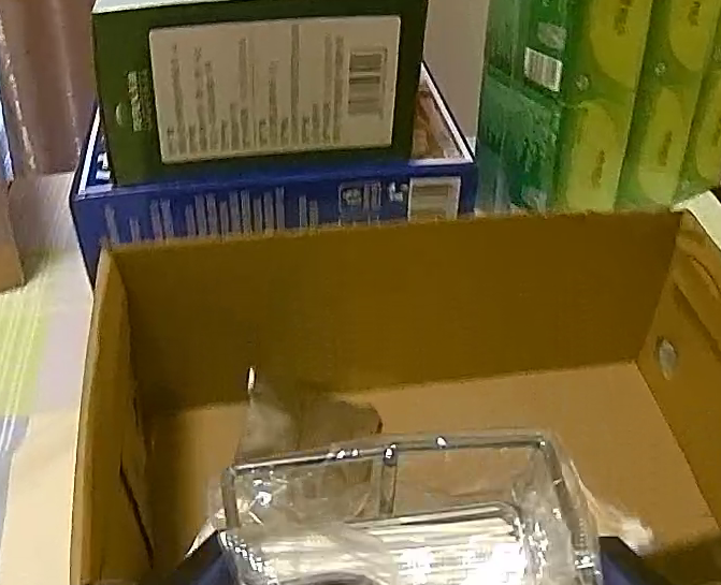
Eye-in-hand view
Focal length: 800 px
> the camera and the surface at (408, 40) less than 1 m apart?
yes
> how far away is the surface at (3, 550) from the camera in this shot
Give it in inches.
Maybe 15.8 in.
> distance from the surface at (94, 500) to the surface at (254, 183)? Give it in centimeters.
About 27.9 cm apart.
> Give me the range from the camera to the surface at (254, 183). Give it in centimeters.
The surface at (254, 183) sits about 52.2 cm away.
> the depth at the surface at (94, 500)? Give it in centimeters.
The surface at (94, 500) sits about 29.0 cm away.
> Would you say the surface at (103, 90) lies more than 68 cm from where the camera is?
no
